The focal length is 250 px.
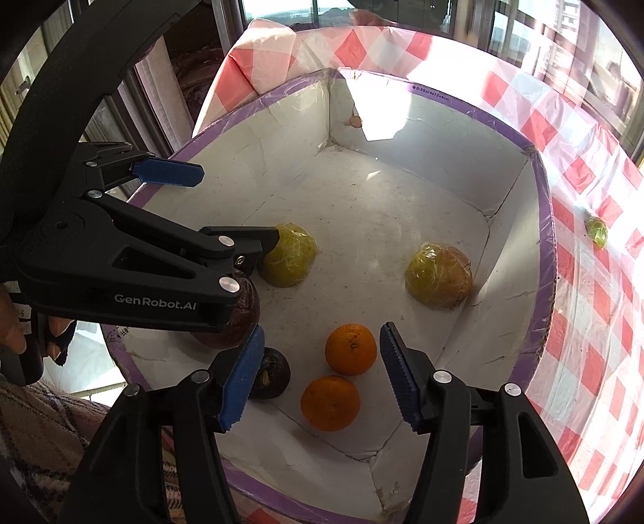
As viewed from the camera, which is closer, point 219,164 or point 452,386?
point 452,386

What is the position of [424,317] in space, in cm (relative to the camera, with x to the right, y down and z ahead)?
(8.9, 4.3, 20.2)

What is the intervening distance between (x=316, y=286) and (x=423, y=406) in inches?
6.56

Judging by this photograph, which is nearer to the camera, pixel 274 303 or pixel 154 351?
pixel 154 351

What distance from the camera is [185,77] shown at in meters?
1.129

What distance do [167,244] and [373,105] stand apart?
26.8 cm

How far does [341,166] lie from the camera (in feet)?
0.979

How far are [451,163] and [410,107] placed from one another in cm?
7.8

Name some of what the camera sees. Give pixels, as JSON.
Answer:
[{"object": "small green fruit", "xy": [596, 231]}, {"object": "red-and-white checked cloth", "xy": [595, 282]}]

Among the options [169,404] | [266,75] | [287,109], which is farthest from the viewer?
[287,109]

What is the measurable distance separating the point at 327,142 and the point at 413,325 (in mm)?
259

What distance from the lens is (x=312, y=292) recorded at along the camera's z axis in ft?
0.729

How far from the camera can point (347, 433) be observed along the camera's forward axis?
16.2 centimetres

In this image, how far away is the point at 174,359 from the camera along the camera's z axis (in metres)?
0.138

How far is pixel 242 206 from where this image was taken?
0.834 feet

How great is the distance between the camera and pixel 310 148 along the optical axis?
293 mm

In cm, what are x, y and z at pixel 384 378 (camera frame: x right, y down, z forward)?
(4.9, 8.8, 18.1)

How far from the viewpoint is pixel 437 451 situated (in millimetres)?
44
